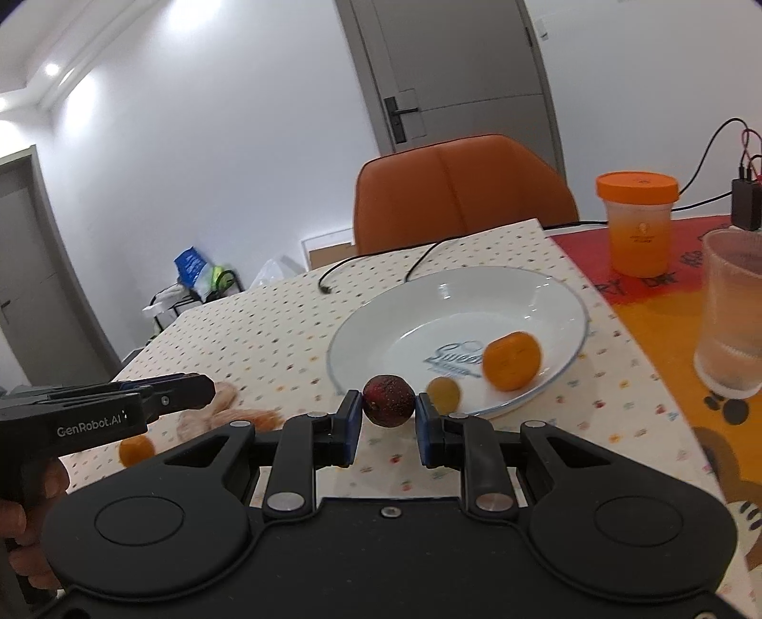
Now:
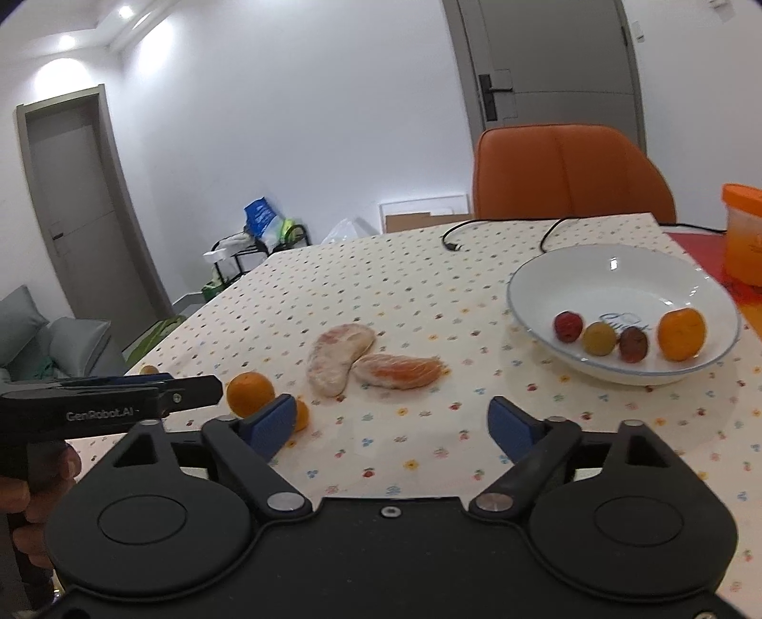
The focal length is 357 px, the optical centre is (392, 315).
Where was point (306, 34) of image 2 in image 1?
[217, 79]
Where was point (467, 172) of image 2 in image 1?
hidden
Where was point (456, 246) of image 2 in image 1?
[329, 289]
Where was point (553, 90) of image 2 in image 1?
[460, 103]
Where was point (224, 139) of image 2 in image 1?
[150, 192]
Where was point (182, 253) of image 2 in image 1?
[125, 309]
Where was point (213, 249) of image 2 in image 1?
[151, 303]
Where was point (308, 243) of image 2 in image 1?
[240, 287]
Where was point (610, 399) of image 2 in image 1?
hidden
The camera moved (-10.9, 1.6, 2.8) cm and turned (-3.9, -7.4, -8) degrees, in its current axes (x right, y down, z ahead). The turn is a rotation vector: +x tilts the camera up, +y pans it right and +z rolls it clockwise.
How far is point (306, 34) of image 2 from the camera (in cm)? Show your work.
In image 1: (217, 79)
Lens distortion: too large to triangulate
Depth by eye ≈ 143.7 cm
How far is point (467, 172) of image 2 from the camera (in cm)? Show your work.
In image 1: hidden, so can't triangulate
Depth by eye ≈ 165.7 cm
